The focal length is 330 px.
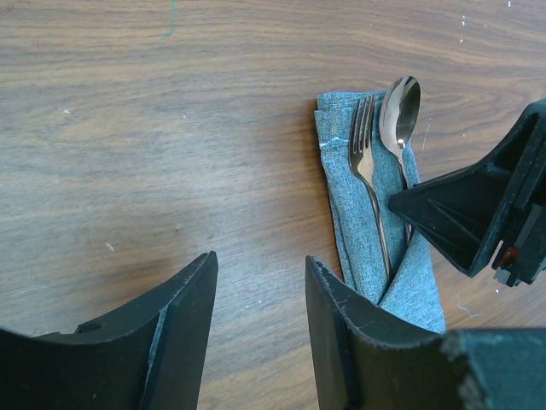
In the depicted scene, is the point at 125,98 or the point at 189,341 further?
the point at 125,98

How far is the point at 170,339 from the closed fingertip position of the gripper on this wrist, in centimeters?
7.0

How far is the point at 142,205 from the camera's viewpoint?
0.659ft

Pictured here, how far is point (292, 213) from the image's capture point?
24.8cm

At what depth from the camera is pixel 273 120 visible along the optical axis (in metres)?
0.242

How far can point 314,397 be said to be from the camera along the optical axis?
0.255 meters

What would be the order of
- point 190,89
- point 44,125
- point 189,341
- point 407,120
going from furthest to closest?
point 407,120
point 190,89
point 44,125
point 189,341

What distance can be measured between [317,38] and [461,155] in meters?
0.192

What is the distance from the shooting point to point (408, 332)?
0.226 ft

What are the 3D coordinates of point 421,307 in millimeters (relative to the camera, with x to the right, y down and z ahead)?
(118, 82, 273)

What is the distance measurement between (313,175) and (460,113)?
0.637 ft

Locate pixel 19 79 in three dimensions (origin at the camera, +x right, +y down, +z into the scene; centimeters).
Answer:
(-13.8, -6.8, 17.4)

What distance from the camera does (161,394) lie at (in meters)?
0.076

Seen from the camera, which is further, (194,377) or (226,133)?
(226,133)

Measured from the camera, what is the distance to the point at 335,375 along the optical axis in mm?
74

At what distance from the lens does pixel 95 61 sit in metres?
0.190

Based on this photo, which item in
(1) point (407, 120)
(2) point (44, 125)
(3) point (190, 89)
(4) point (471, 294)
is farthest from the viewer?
(4) point (471, 294)

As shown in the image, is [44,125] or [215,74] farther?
[215,74]

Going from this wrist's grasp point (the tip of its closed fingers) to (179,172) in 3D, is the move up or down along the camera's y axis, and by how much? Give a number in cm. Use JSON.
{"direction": "up", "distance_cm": 4.7}

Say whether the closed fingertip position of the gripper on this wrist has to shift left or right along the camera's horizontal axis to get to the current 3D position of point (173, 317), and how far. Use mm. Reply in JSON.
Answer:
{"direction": "left", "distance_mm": 18}

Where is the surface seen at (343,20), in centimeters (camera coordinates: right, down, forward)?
(5.4, -15.5, 27.2)

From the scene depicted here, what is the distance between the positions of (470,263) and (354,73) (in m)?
0.173

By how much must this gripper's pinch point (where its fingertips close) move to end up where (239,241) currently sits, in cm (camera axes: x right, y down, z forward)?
(-1.9, -0.1, 8.1)

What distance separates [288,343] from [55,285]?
15.6cm

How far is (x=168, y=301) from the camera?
91 mm

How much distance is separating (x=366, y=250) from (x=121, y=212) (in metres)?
0.169

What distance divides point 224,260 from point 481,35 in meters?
0.366
